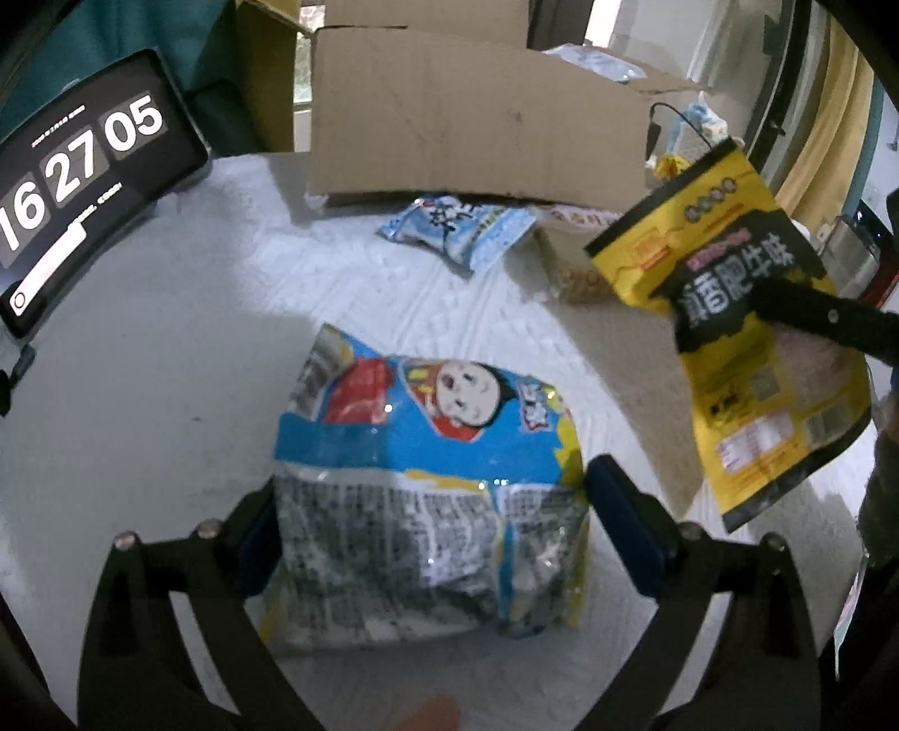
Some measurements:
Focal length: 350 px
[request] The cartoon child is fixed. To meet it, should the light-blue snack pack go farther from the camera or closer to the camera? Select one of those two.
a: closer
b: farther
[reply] a
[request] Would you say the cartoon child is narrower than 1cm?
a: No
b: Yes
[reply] a
